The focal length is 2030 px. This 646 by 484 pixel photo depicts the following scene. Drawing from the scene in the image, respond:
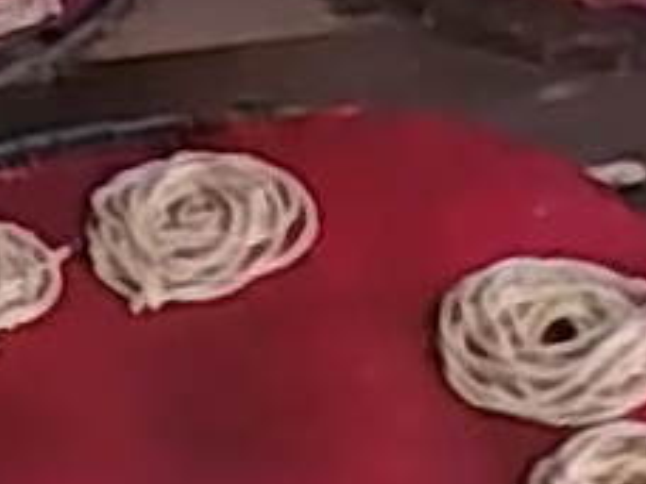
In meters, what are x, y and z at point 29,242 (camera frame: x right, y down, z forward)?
(-0.092, 0.000, 0.634)

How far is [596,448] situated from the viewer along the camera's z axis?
1.841ft

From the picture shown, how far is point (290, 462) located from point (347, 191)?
0.419 feet

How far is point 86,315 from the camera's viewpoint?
2.029 ft

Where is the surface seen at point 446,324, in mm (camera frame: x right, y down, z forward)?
(36, 24, 611)

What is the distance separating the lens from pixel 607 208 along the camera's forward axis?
2.116 ft

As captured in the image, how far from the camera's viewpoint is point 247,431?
0.577 metres

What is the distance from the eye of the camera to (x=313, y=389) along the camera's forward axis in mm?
591

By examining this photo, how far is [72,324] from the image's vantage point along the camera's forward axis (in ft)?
2.015

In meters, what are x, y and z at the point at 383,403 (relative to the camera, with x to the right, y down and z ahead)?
(0.017, 0.046, 0.586)

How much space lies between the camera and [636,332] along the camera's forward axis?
59.8 centimetres

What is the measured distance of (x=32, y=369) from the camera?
60.0 centimetres

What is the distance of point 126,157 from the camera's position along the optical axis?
0.677 meters
